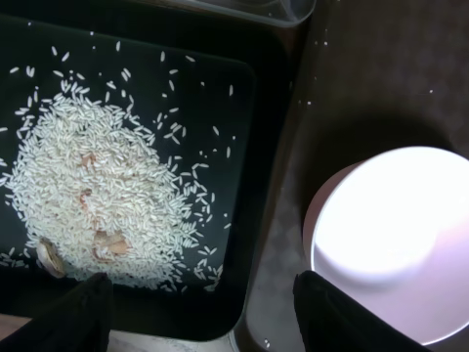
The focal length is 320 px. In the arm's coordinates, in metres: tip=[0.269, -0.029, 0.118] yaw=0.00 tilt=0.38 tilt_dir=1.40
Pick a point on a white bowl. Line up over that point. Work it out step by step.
White bowl: at (406, 224)
Where the gripper would land: (188, 211)
Gap right in the image ≈ 0.156 m
Gap up in the image ≈ -0.008 m
Image right, in the arm's axes = (cos(yaw), sin(yaw)) = (cos(0.00), sin(0.00)) = (1.000, 0.000)
Image up, in the arm's axes = (-sin(yaw), cos(yaw)) = (0.000, 1.000)
Move = gap right * image right + gap up * image up = 0.156 * (1.000, 0.000) + (-0.008) * (0.000, 1.000) = (0.156, -0.008) m
Goal = tip + move = (0.269, -0.029) + (0.156, -0.008) = (0.425, -0.037) m
Length of the move = sqrt(0.156^2 + (-0.008)^2) = 0.156 m
Lined up before moving (within 0.02 m)? 0.156 >= 0.02, so no
